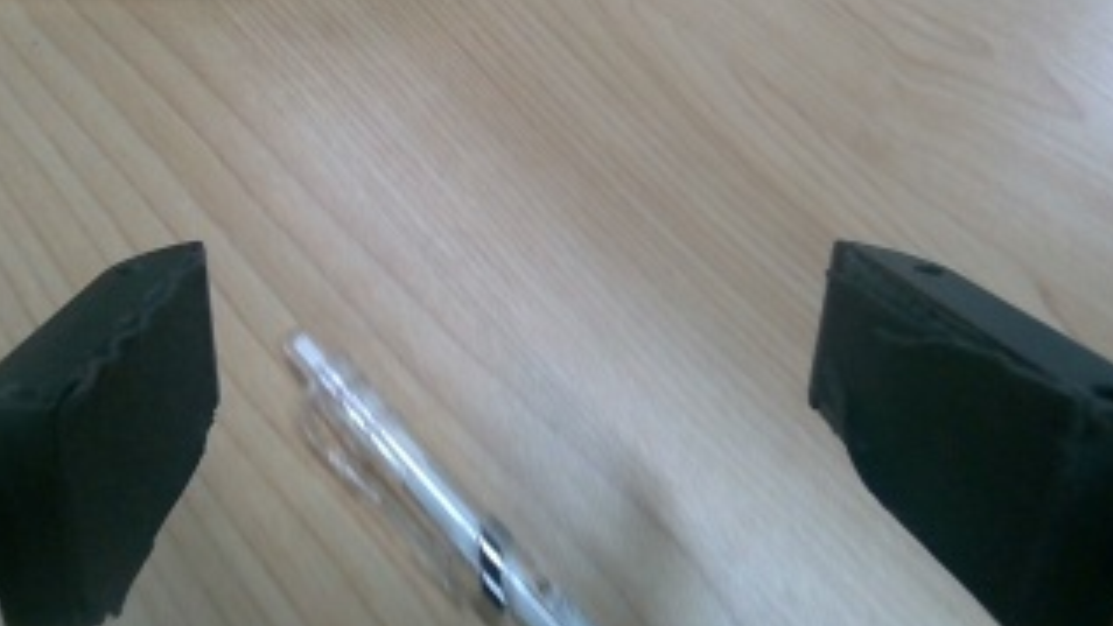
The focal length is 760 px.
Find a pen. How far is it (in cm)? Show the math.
Location: (362, 442)
Endpoints: (412, 533), (458, 490)
Span in the image = sqrt((458 - 412)**2 + (533 - 490)**2) = 63 px
Physical span ~ 1.2 cm
Distance from the camera = focal length * physical span / span in the image = 760 * 1.2 / 63 = 14.5 cm
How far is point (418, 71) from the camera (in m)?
0.195
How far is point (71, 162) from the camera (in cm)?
18.5
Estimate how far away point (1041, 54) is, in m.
0.192
